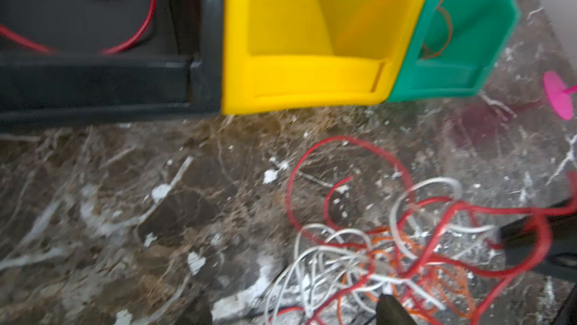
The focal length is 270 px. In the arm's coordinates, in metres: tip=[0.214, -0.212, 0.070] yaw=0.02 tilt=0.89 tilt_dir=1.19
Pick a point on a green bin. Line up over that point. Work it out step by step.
Green bin: pixel (479, 2)
Where the gripper would land: (242, 291)
Gap right in the picture ≈ 0.179 m
Gap up in the picture ≈ 0.209 m
Picture right, in the arm's axes = (cos(yaw), sin(yaw)) = (cos(0.02), sin(0.02)) = (1.000, 0.020)
Picture up, in the arm's axes = (-sin(yaw), cos(yaw)) = (-0.020, 1.000)
Move = gap right × picture right + gap up × picture up = 0.179 × (1.000, 0.020) + 0.209 × (-0.020, 1.000) = (0.175, 0.213) m
Target = tip + move = (0.214, -0.212) + (0.175, 0.213) = (0.389, 0.001) m
Distance to move = √(0.175² + 0.213²) = 0.276 m
Lined up before the move (within 0.02 m)? 0.276 ≥ 0.02, so no
